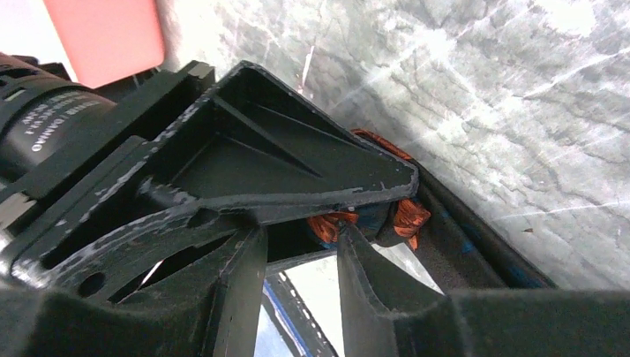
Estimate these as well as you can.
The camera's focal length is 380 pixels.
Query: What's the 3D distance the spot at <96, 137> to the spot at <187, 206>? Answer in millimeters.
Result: 39 mm
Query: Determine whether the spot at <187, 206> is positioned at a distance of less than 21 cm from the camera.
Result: yes
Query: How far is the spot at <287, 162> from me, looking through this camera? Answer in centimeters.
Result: 13.7 cm
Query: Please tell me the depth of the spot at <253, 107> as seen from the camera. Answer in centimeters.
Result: 15.4 cm
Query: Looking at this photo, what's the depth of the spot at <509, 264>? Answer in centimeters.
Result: 12.7 cm
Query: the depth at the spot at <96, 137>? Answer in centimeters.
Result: 11.8 cm
